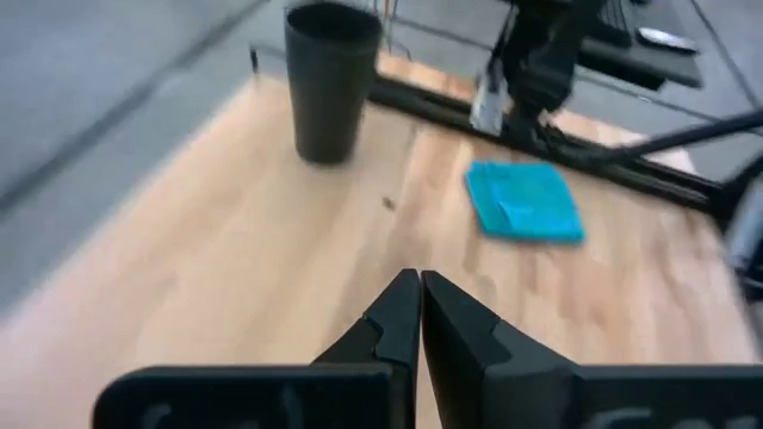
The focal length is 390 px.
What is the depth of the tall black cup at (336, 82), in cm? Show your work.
True size: about 6.7 cm
Opposite edges: (289, 82), (372, 82)
Size in pixels = 372 - 289 = 83 px
Distance from the camera = focal length * true size / size in pixels = 390 * 6.7 / 83 = 31.5 cm
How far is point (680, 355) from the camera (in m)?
0.474
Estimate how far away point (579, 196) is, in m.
0.628
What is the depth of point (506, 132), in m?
0.677
